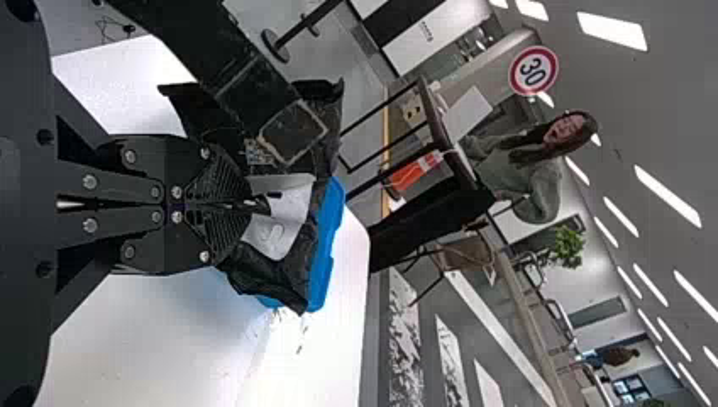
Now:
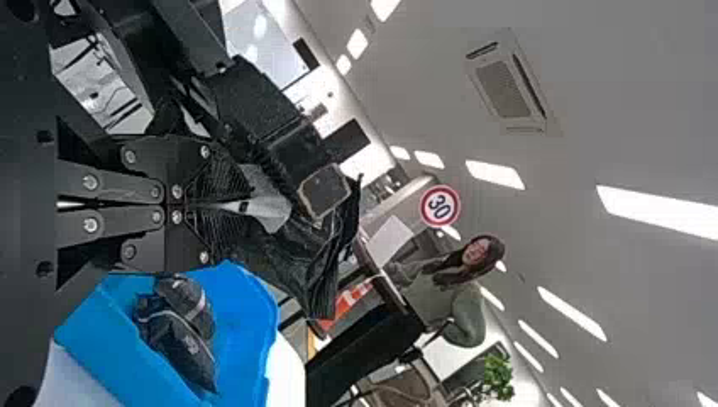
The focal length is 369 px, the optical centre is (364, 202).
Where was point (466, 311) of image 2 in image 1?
[542, 188]
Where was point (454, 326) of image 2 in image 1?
[529, 202]
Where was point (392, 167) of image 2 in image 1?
[485, 17]
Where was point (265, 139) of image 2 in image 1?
moved
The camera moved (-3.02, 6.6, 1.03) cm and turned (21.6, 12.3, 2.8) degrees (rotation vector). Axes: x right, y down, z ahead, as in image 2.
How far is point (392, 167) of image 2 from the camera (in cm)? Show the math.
Match in image 1: (485, 17)
Lens distortion: small
Without the rotation = (485, 17) rotated by (-21.6, -12.3, -2.8) degrees = (389, 171)
Parallax in y = 171 - 167 = 4 px, too small to triangulate
Depth ≈ 748.5 cm
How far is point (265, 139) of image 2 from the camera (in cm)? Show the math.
Match in image 1: it moved, so can't triangulate
Depth ≈ 15.9 cm
